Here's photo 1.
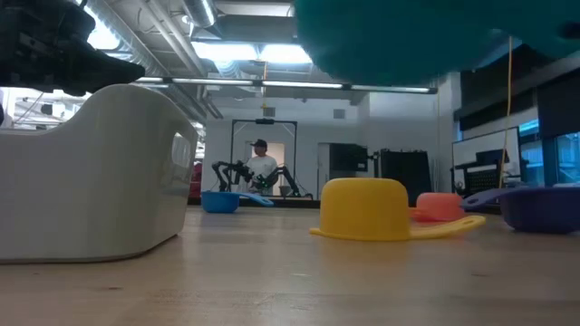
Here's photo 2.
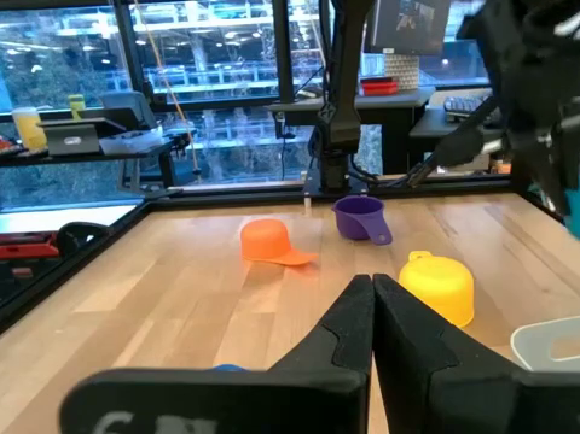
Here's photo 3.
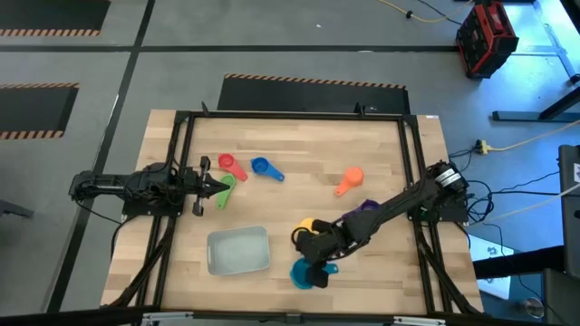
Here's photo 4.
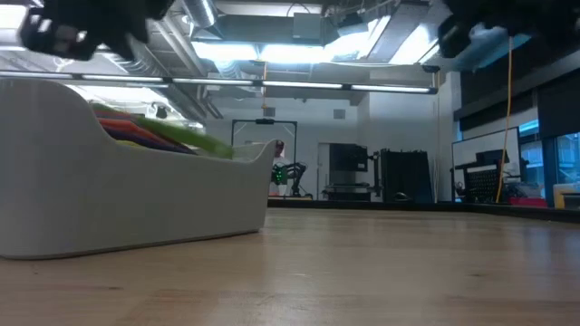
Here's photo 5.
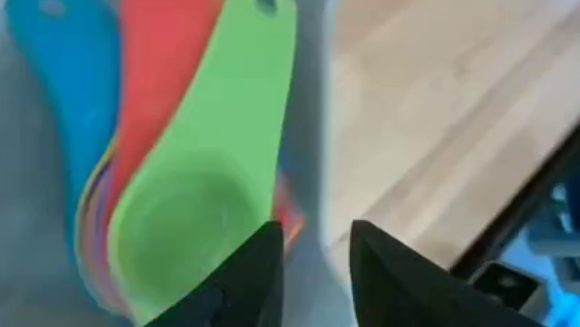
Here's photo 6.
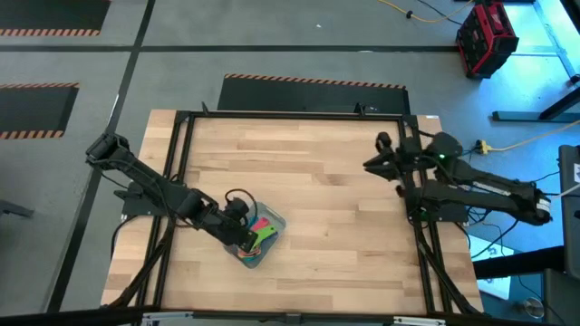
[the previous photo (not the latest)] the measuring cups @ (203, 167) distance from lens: 0.15 metres
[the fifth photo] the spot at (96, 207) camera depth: 0.15 metres
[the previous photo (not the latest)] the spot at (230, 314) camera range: 0.06 metres
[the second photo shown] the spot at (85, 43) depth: 3.31 metres
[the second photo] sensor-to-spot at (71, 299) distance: 0.50 metres
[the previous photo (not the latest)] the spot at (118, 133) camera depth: 0.15 metres
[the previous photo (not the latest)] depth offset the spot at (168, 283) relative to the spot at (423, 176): -0.18 metres
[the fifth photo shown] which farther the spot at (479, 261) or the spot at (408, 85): The spot at (479, 261)
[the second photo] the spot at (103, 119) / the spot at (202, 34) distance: 1.62 metres
